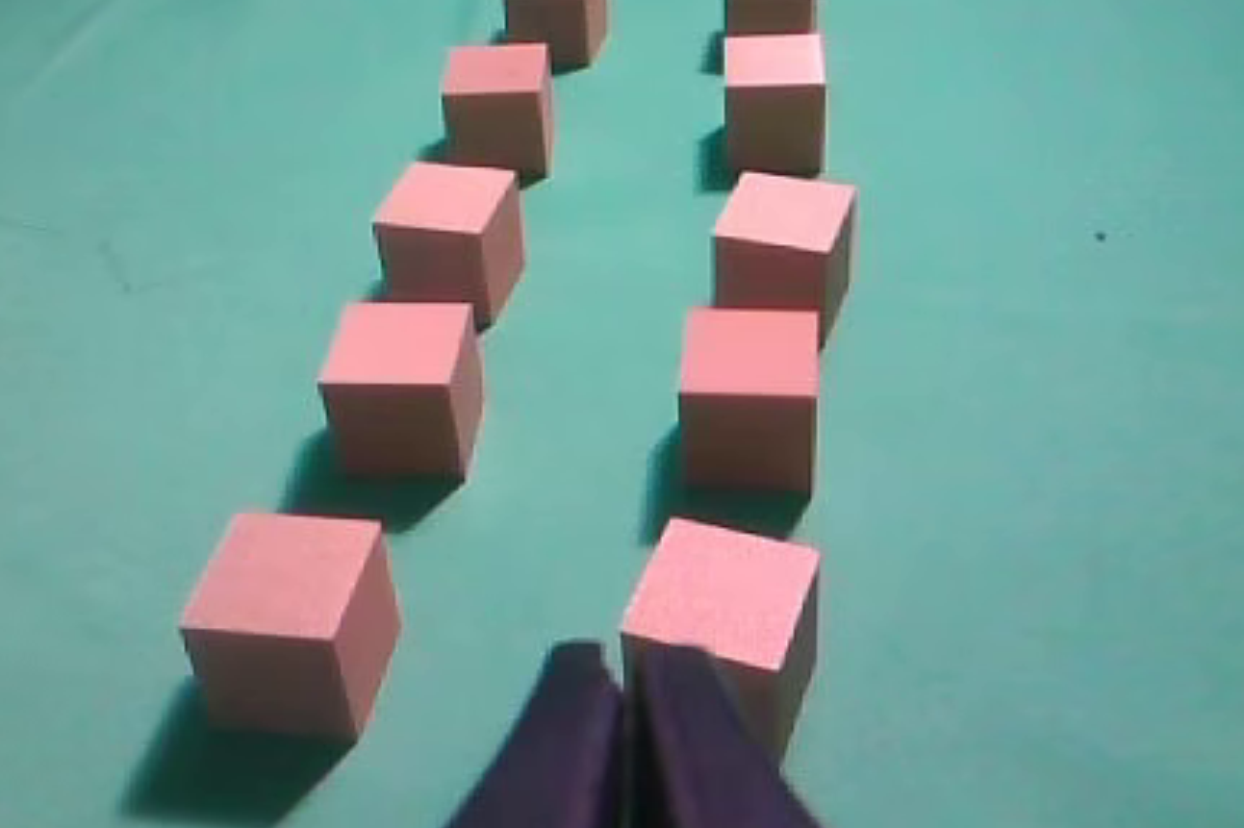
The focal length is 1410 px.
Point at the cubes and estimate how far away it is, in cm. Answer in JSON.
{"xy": [746, 396], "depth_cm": 29.8}
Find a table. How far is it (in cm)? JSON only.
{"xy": [1202, 552], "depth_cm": 29.4}
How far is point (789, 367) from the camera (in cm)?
30.2
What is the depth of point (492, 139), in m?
0.425
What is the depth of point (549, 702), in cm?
10.2
